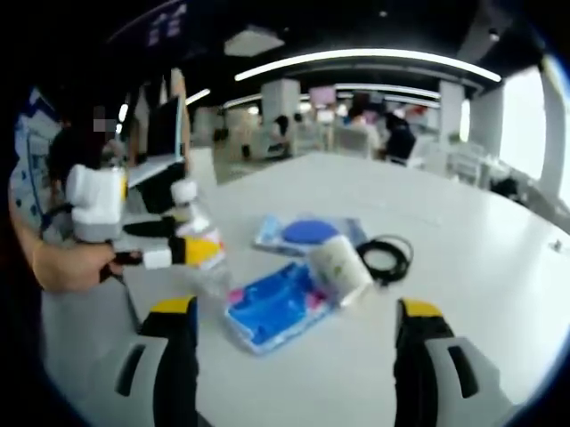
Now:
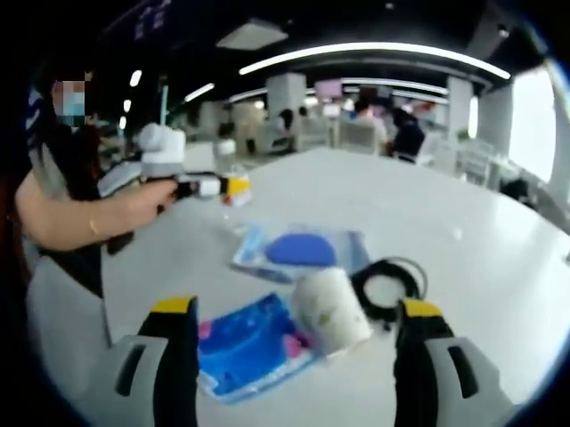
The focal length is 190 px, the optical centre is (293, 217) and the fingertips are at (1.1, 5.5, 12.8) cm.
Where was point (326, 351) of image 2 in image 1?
[340, 297]
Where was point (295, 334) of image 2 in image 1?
[313, 292]
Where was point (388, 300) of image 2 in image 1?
[383, 266]
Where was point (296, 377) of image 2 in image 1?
[316, 325]
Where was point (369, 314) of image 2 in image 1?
[369, 275]
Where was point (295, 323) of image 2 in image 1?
[314, 281]
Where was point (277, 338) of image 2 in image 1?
[299, 296]
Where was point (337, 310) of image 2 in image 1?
[347, 263]
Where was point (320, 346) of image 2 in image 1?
[335, 295]
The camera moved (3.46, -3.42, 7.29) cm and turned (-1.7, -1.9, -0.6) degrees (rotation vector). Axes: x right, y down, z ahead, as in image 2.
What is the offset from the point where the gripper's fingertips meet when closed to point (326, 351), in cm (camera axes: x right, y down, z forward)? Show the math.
Match in image 1: (340, 297)
Lens distortion: too large to triangulate
Depth by eye ≈ 14.4 cm
Right of the camera ≈ 3.1 cm
Down from the camera ≈ 12.8 cm
From the fingertips = (right, down, depth) - fingertips = (3.1, 12.8, 14.4) - (1.1, 5.5, 12.8) = (2.0, 7.3, 1.6) cm
If I closed now, would that point be between the fingertips? no
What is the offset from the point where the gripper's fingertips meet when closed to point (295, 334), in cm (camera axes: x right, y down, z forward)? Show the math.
Match in image 1: (313, 292)
Lens distortion: too large to triangulate
Depth by eye ≈ 18.5 cm
Right of the camera ≈ 0.2 cm
Down from the camera ≈ 13.4 cm
From the fingertips = (right, down, depth) - fingertips = (0.2, 13.4, 18.5) - (1.1, 5.5, 12.8) = (-0.9, 7.9, 5.7) cm
If I closed now, would that point be between the fingertips? no
